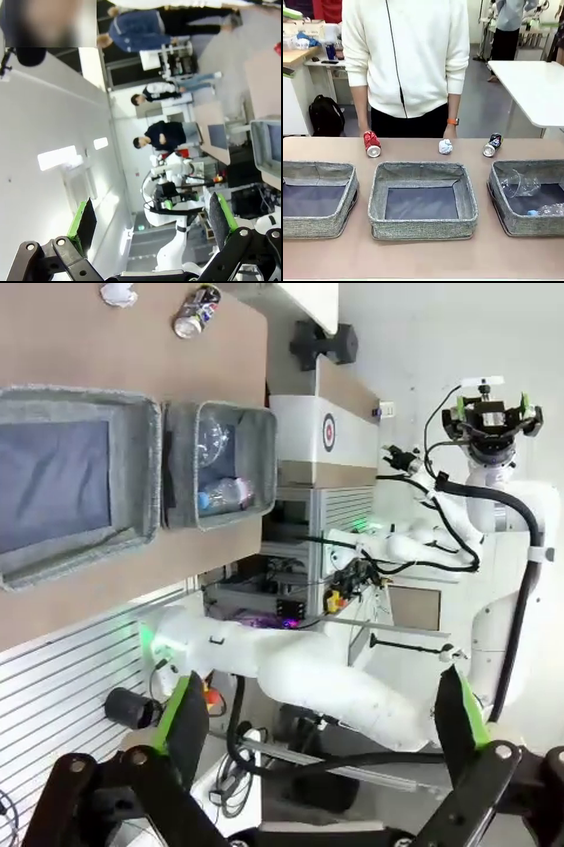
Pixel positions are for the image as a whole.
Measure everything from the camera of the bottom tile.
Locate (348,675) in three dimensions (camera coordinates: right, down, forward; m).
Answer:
(0.124, 0.208, 0.775)

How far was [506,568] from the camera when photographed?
10.107 feet

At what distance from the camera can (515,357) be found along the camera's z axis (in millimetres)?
2687

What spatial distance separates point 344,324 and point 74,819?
11.561 ft

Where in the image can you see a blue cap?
(205, 499)

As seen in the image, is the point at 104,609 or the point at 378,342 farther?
the point at 378,342

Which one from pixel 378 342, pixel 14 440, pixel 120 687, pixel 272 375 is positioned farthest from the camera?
pixel 378 342

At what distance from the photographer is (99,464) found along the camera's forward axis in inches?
22.66

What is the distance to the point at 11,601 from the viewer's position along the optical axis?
1.551ft

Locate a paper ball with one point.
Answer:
[119, 294]

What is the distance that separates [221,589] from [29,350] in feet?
6.097

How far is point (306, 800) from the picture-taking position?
112.48 inches

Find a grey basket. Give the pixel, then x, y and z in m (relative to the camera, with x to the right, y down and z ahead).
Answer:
(149, 473), at (-0.196, -0.136, 0.603)

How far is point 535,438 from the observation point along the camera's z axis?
9.093 feet

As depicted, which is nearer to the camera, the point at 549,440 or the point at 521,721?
the point at 549,440

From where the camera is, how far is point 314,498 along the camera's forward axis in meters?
1.865

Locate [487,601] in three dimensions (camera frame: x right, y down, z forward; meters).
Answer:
(1.679, 0.288, 3.199)

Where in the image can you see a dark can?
(198, 309)

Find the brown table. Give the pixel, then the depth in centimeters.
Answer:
(36, 343), 43.7 centimeters

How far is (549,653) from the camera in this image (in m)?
2.998

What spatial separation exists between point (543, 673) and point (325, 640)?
3.131 metres

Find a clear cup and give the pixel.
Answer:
[213,437]

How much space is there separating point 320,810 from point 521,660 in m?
2.767
